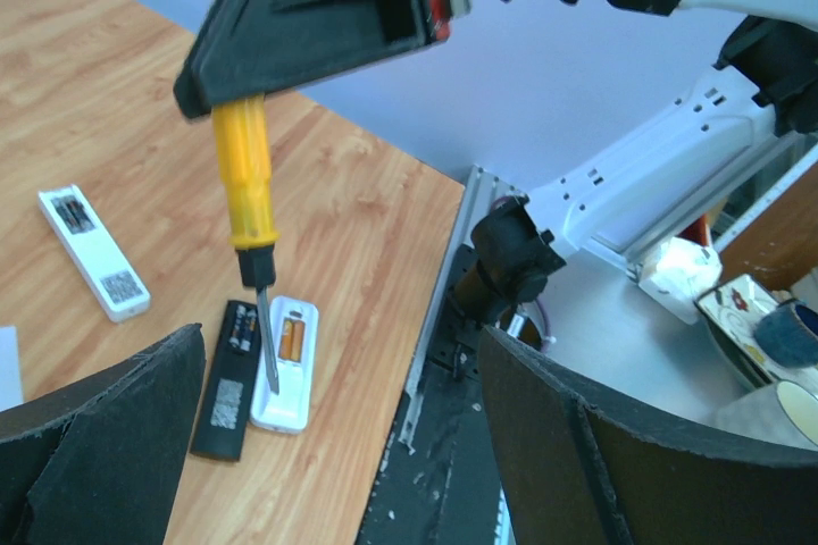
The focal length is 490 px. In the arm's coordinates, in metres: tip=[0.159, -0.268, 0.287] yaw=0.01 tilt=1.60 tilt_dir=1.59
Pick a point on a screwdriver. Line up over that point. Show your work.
Screwdriver: pixel (241, 131)
Where the gripper would land: (217, 539)
Gap right in the image ≈ -0.041 m (measured parallel to the ground, though from here the point appears right of the landing spot)
Gap up in the image ≈ 0.057 m
Image right, in the arm's axes = (cos(yaw), sin(yaw)) = (cos(0.01), sin(0.01)) = (1.000, 0.010)
Image up, in the arm's axes = (-sin(yaw), cos(yaw)) = (-0.010, 1.000)
Move = gap right · image right + gap up · image up = -0.041 · (1.000, 0.010) + 0.057 · (-0.010, 1.000) = (-0.042, 0.057) m
New position = tip + move = (0.159, -0.268) + (-0.042, 0.057) = (0.117, -0.211) m
Distance to move = √((-0.042)² + 0.057²) = 0.071 m
Already lined up (within 0.02 m)? 0.071 ≥ 0.02, so no
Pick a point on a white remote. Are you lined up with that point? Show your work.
White remote: pixel (103, 266)
Where the gripper would land: (217, 539)
Gap right in the image ≈ -0.136 m
Gap up in the image ≈ 0.200 m
Image right, in the arm's axes = (cos(yaw), sin(yaw)) = (cos(0.01), sin(0.01)) = (1.000, 0.010)
Image up, in the arm's axes = (-sin(yaw), cos(yaw)) = (-0.010, 1.000)
Move = gap right · image right + gap up · image up = -0.136 · (1.000, 0.010) + 0.200 · (-0.010, 1.000) = (-0.138, 0.199) m
New position = tip + move = (0.159, -0.268) + (-0.138, 0.199) = (0.021, -0.069) m
Distance to move = √((-0.138)² + 0.199²) = 0.242 m
Lined up (within 0.02 m)? 0.242 ≥ 0.02, so no
